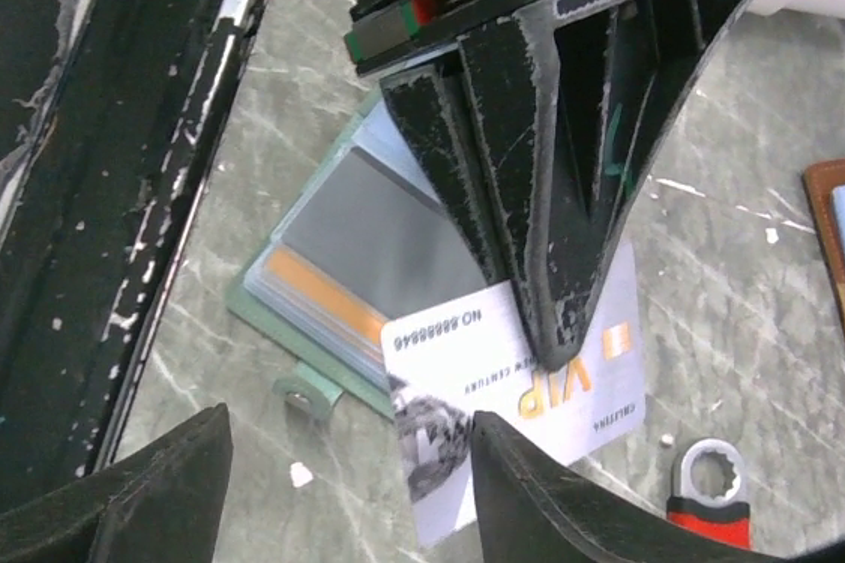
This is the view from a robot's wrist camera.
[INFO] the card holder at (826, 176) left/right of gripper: right
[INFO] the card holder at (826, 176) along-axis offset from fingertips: 175 mm
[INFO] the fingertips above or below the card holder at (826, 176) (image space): below
